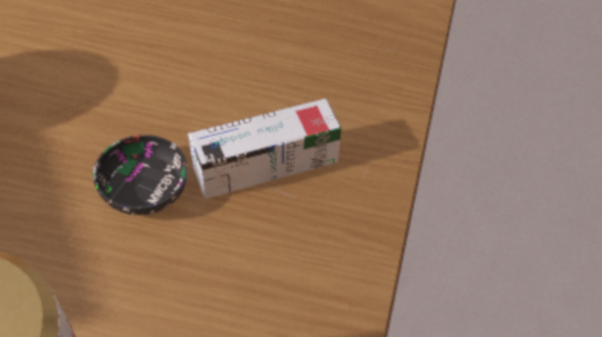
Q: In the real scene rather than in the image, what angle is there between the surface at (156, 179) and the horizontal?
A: 0 degrees.
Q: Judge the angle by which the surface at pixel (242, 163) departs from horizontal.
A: 89 degrees.
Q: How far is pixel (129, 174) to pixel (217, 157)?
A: 5.9 cm.
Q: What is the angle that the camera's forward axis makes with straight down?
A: 38 degrees.
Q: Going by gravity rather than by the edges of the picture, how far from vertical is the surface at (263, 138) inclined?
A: 89 degrees.
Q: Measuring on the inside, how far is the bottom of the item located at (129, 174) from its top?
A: 1.3 cm.
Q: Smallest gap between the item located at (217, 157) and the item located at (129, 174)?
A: 0.4 cm.
